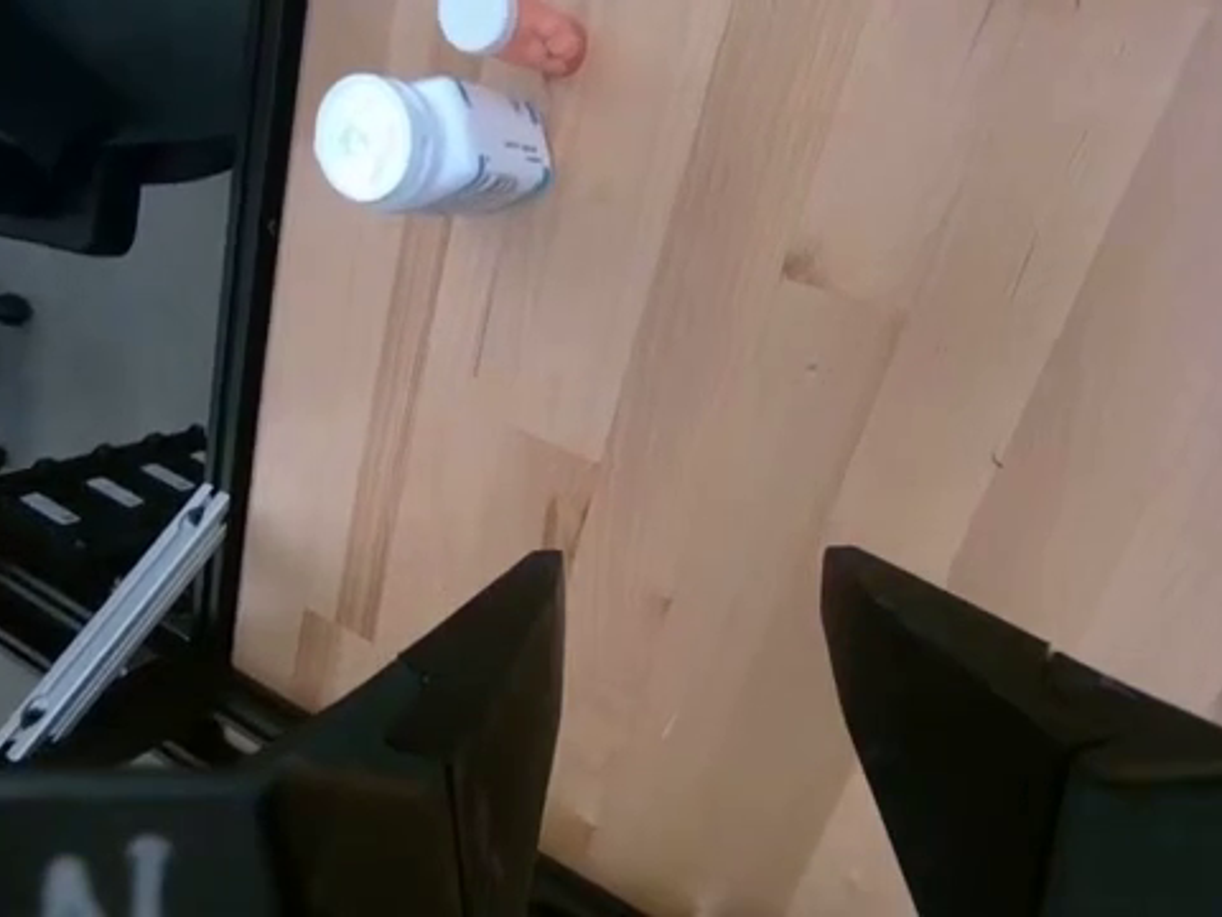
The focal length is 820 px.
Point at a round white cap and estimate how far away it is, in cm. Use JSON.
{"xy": [362, 118], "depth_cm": 25.9}
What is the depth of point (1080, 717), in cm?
6.4
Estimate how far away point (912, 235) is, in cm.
28.2
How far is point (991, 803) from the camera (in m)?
0.067
